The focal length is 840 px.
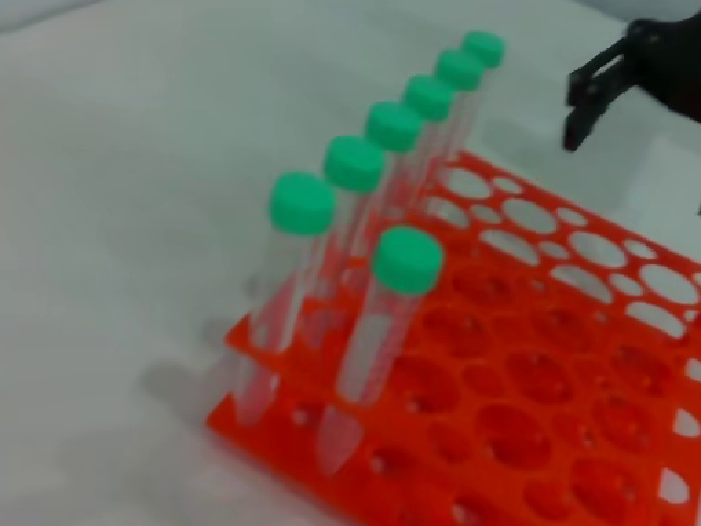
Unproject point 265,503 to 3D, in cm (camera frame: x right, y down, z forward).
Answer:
(-3.0, 8.4, 29.6)

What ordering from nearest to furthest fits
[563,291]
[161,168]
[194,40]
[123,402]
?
[123,402], [563,291], [161,168], [194,40]

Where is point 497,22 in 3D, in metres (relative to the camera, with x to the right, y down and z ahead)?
(0.132, -0.215, 0.750)

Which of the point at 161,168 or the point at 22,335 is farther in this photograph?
the point at 161,168

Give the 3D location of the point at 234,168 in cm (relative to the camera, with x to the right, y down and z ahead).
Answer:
(-6.2, -5.1, 45.0)

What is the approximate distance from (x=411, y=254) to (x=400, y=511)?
109 mm

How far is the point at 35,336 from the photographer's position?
325 millimetres

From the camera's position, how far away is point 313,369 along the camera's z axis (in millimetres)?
281

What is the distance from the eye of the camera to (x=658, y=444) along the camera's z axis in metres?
0.303

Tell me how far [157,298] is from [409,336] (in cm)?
11.7

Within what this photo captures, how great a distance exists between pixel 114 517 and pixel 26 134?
224 mm

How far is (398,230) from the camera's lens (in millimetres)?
241

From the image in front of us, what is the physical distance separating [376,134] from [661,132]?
42.3 cm

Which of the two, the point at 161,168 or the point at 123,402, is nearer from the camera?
the point at 123,402

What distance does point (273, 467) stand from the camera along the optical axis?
0.990 feet

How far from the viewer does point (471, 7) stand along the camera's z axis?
76.0 centimetres

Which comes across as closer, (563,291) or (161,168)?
(563,291)

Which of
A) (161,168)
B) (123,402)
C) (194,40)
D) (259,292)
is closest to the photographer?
(259,292)

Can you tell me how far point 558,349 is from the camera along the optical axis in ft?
1.077

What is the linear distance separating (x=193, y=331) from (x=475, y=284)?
0.392 feet

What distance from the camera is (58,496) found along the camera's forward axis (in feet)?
0.909

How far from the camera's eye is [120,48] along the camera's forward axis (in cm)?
51.8

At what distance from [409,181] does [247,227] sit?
0.319ft
